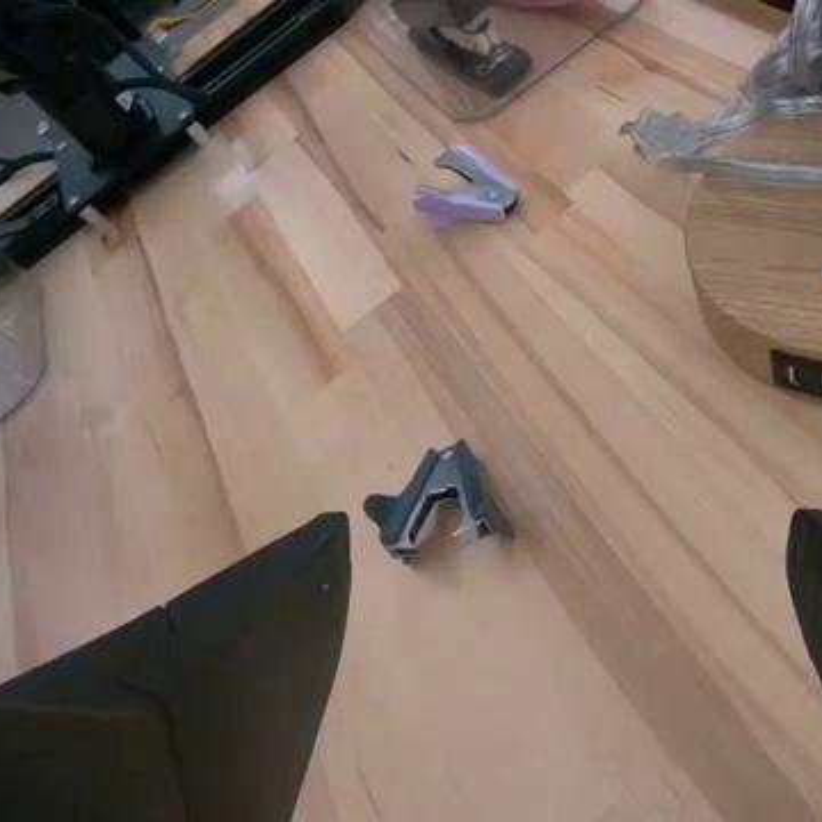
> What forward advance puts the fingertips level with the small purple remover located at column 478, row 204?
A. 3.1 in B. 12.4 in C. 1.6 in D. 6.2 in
B
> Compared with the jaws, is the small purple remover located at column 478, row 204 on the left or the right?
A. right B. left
B
